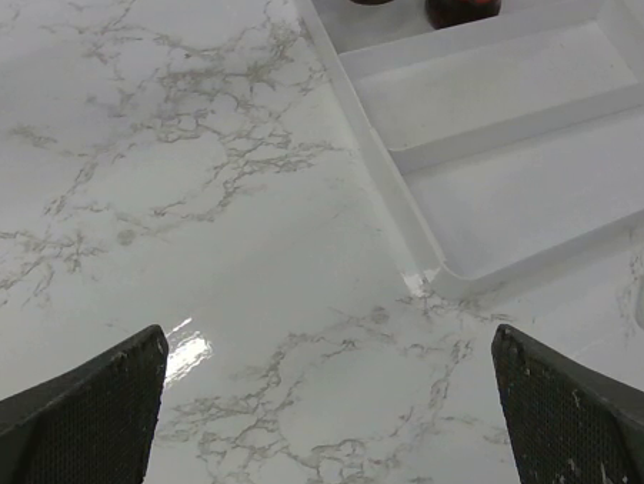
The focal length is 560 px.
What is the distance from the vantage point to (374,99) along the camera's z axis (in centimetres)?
47.1

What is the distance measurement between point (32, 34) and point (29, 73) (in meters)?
0.04

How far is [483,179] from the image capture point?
17.39 inches

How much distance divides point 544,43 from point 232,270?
348 millimetres

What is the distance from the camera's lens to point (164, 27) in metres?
0.51

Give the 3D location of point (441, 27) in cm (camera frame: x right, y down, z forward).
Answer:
(10.6, -18.8, 49.5)

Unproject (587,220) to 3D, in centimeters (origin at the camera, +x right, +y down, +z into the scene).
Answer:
(20.7, -1.7, 43.0)

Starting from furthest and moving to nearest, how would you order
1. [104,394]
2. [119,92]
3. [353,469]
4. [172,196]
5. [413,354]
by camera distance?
[119,92] → [172,196] → [413,354] → [353,469] → [104,394]

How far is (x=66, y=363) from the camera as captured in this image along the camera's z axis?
37.4cm

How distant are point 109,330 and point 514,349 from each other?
31.9 cm

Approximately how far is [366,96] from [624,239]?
0.774 ft

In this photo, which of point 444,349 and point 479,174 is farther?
point 479,174

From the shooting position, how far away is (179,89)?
0.47 meters

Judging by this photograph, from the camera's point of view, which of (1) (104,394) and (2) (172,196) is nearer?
(1) (104,394)

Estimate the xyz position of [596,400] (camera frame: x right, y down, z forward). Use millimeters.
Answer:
(46, 27, 92)

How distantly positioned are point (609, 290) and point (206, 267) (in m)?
0.30

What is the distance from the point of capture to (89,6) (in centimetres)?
51.3

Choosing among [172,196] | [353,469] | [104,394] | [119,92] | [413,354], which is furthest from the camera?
[119,92]

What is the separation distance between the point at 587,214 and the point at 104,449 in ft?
1.35

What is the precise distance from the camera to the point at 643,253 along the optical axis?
422 millimetres

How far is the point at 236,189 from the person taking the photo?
0.43 metres

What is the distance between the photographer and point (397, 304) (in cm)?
39.8

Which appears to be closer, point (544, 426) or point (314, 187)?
point (544, 426)
